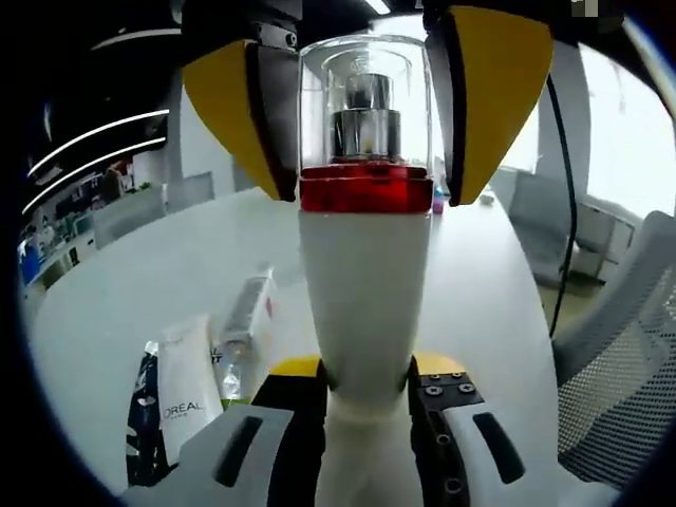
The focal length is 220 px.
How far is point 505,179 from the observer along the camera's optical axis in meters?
1.566

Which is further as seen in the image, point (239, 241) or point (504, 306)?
point (239, 241)

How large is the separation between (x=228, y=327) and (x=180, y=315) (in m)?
0.111

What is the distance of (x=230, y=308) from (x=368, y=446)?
0.181 m

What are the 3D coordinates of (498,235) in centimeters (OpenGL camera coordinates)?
(27.3, 4.9, -38.5)

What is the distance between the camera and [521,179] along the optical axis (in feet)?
3.656

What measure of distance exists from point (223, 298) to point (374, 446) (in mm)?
208

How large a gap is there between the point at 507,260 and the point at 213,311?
0.389 metres

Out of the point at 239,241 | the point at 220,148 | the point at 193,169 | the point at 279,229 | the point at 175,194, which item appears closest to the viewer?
the point at 239,241

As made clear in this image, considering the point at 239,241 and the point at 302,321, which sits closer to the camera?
the point at 302,321

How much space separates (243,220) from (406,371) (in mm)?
518

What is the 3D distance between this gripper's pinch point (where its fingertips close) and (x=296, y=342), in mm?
65

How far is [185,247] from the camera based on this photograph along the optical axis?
34.3cm

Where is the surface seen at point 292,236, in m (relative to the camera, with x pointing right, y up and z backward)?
(-0.119, 0.041, -0.373)

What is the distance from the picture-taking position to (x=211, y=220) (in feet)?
1.682

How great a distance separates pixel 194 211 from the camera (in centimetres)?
64.5

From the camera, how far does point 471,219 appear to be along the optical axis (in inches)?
18.79

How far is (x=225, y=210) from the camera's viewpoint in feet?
1.965

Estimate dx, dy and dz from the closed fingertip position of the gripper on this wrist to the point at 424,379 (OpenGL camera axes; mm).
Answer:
(28, 3, 46)

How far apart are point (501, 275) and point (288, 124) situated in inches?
11.39

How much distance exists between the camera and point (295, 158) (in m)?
0.059

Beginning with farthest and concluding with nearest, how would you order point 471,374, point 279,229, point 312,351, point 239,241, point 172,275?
point 279,229
point 239,241
point 172,275
point 312,351
point 471,374

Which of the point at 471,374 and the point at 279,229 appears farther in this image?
the point at 279,229

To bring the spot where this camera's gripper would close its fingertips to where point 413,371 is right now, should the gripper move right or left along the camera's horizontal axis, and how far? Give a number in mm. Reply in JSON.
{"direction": "right", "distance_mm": 26}

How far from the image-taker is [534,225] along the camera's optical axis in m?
1.124

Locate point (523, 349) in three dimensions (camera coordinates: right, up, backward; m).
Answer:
(0.137, -0.076, -0.142)

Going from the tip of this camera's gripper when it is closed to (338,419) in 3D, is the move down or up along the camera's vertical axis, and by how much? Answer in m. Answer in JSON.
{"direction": "down", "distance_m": 0.044}
